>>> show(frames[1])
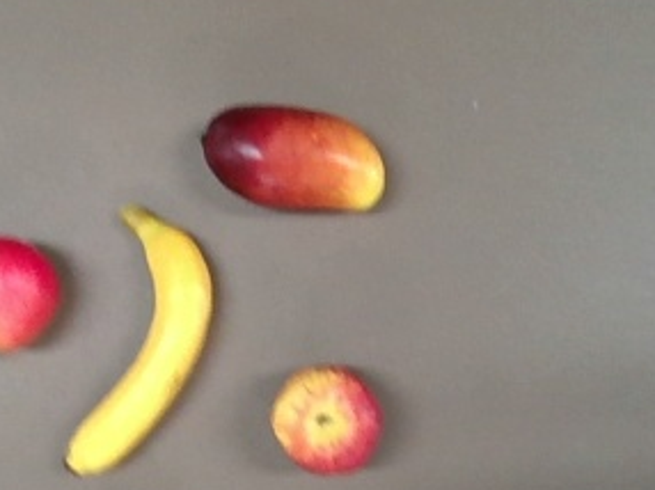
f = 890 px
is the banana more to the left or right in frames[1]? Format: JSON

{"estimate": "left"}

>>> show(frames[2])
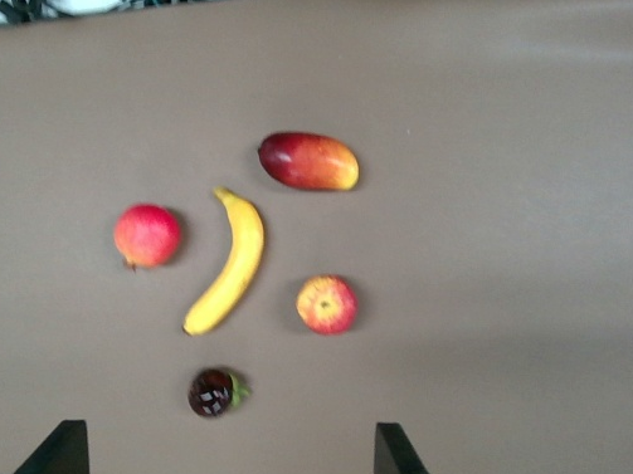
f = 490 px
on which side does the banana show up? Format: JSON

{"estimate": "left"}

